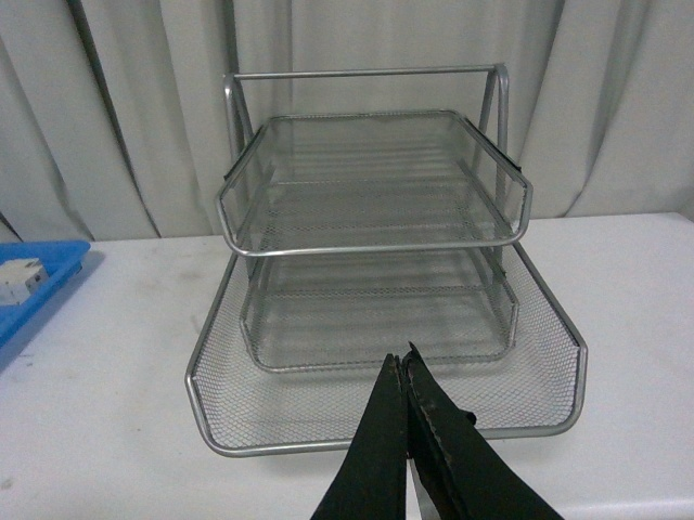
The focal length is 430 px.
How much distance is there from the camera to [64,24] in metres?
0.518

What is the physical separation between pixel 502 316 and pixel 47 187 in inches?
26.22

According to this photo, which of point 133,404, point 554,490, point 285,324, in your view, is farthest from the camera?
point 285,324

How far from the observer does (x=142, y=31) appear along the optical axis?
0.526m

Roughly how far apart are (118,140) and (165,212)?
4.82 inches

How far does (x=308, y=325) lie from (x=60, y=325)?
315mm

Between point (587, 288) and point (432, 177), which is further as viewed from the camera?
point (432, 177)

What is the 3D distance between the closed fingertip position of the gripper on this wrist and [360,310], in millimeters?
428

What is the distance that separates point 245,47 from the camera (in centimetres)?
53.9

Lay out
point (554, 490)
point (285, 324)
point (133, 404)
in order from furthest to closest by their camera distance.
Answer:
1. point (285, 324)
2. point (133, 404)
3. point (554, 490)

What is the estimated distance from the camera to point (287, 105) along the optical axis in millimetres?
600

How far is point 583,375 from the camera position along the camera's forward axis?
0.921 ft

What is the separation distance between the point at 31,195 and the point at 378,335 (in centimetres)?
57.3

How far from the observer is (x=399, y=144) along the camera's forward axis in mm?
632

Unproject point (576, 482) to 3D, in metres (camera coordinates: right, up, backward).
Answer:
(0.182, -0.174, -0.341)

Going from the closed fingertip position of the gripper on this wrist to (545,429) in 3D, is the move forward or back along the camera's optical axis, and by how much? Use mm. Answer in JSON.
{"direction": "forward", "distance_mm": 170}

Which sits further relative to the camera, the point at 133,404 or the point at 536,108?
the point at 536,108

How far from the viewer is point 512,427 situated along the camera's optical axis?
277 mm

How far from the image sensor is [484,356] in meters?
0.410

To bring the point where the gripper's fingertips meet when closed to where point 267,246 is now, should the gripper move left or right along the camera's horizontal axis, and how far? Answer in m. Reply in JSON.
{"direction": "left", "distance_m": 0.074}

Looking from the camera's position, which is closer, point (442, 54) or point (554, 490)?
point (554, 490)

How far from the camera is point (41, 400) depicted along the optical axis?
434 millimetres

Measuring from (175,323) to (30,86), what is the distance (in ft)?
1.195

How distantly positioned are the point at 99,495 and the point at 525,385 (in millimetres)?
346

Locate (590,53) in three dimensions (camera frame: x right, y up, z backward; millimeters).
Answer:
(319, 279, -562)

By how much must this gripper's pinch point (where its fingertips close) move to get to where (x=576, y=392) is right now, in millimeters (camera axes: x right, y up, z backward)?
(140, -60, -177)

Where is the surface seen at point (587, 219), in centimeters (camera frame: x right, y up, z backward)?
(40.1, 7.7, -71.8)
